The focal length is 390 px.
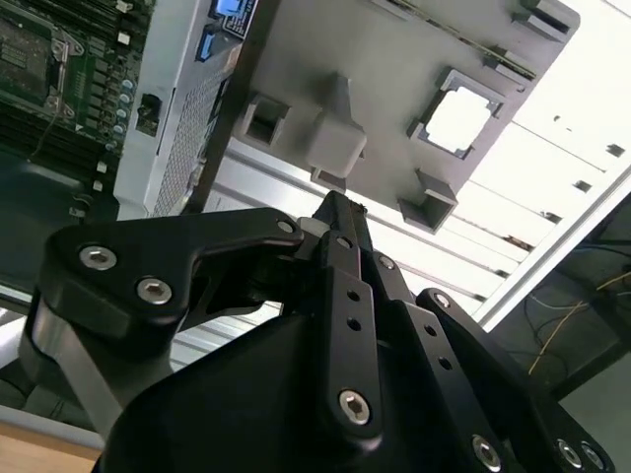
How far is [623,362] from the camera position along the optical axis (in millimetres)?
1572

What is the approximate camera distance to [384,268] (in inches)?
4.80

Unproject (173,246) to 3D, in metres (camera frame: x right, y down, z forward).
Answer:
(-0.030, 0.003, 0.084)

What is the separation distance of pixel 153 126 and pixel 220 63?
91 mm

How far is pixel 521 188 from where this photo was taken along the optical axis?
14.87 inches

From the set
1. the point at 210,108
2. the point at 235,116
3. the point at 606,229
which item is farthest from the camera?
the point at 606,229

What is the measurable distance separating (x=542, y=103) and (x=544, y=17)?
8.0 cm

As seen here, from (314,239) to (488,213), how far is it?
1.060 feet

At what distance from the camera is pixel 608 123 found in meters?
0.342

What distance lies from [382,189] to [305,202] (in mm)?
77

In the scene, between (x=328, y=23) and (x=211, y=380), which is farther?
(x=328, y=23)

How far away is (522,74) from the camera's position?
0.296 meters

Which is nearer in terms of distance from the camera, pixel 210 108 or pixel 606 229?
pixel 210 108

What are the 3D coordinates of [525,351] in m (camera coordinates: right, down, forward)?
(0.895, 0.496, 1.641)

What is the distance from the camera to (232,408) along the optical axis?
6.2 centimetres

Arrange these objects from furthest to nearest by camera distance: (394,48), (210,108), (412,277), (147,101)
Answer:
(412,277)
(394,48)
(210,108)
(147,101)

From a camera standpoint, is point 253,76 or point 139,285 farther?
point 253,76

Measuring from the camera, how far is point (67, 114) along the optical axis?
33.6 centimetres

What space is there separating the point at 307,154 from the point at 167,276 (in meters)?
0.151

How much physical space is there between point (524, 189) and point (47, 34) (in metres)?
0.435

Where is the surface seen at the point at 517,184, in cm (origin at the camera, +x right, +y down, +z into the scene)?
(19.7, -4.8, 37.6)

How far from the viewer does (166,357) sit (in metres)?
0.073

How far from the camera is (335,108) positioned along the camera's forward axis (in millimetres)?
233
